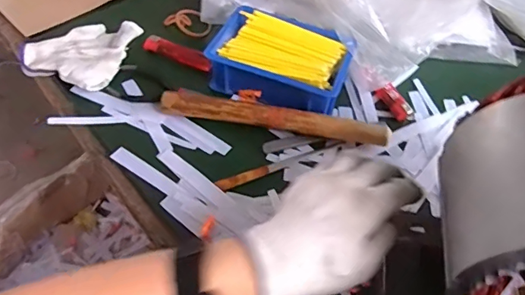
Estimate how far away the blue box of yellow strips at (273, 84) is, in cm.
52.2
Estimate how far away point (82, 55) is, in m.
0.51
